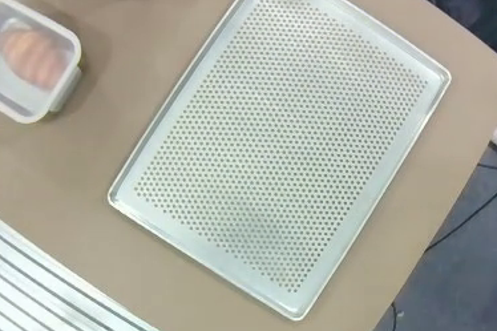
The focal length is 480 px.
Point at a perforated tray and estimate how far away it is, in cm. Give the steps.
Pixel: (271, 153)
Edges: (185, 76), (378, 199)
Size in the image = √((378 - 185)² + (199 - 76)²) = 229 px
True size ≈ 30.5 cm
Depth = focal length × true size / size in the image = 480 × 30.5 / 229 = 63.9 cm
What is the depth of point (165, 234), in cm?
62.3
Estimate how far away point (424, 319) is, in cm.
155.7
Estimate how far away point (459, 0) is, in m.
1.448
